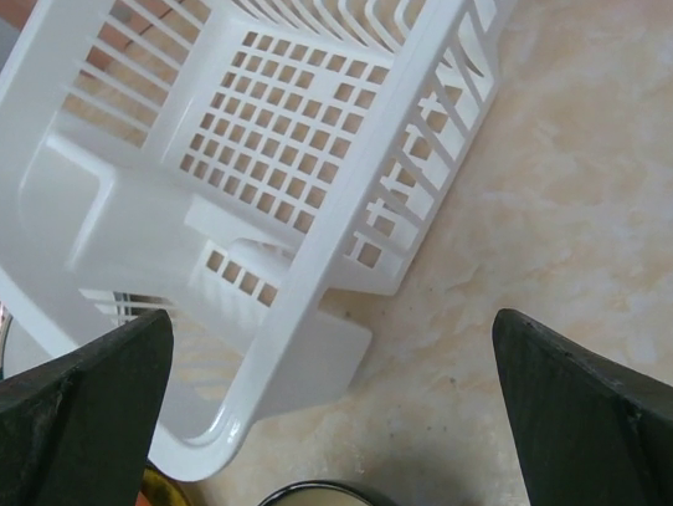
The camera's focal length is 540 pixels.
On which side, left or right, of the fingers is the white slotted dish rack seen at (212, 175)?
left
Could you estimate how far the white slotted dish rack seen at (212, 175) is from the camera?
449 millimeters
